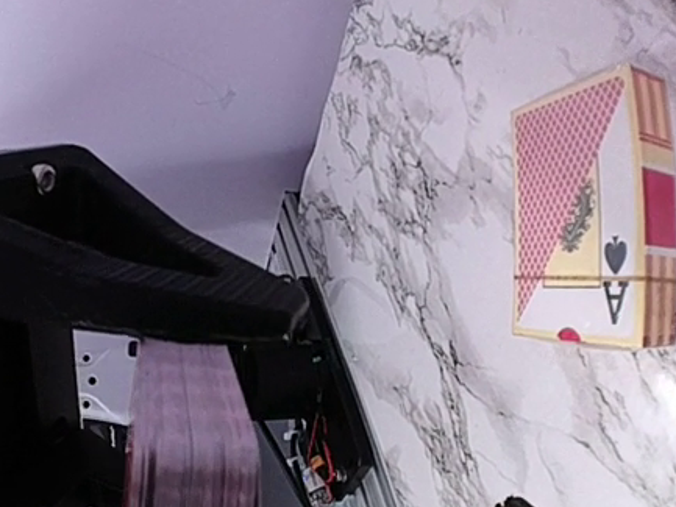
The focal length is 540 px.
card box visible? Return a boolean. true
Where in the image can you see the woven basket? I can't see the woven basket here.
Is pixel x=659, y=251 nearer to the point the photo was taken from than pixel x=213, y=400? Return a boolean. false
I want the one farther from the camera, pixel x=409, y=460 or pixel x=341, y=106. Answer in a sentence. That's pixel x=341, y=106.
